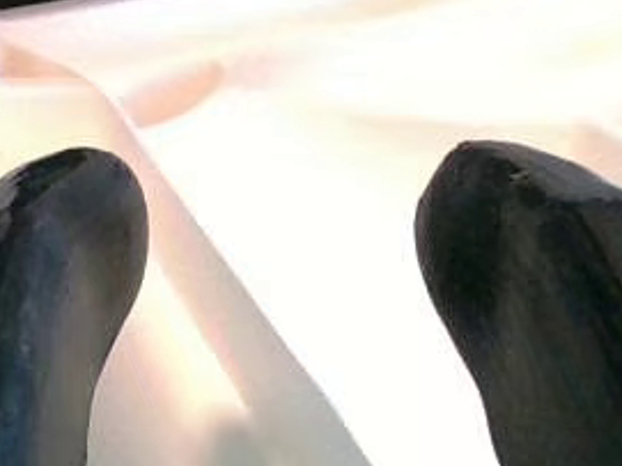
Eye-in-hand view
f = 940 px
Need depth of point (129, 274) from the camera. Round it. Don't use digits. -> ten centimetres
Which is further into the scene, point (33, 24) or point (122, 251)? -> point (33, 24)
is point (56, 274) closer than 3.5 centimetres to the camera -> no
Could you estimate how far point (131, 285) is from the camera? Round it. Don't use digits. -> ten centimetres
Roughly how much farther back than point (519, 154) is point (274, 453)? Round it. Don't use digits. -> ten centimetres
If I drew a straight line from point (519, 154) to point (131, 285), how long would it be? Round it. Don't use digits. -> four centimetres
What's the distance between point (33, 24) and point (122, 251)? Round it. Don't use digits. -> twenty centimetres
